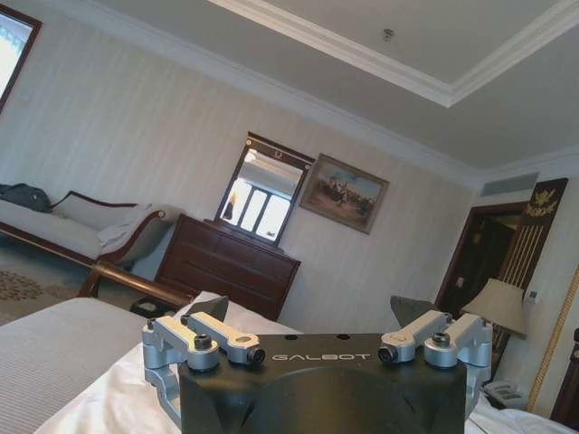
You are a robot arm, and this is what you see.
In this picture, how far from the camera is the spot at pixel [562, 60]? 1.99 metres.
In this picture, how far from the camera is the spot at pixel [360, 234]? 3.79 metres.
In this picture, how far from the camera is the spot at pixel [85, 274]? 3.16 metres.
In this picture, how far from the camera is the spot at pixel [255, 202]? 3.68 metres.
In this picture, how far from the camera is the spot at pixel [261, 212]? 3.69 metres.
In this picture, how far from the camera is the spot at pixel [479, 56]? 2.37 metres.
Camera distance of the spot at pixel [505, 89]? 2.41 metres.
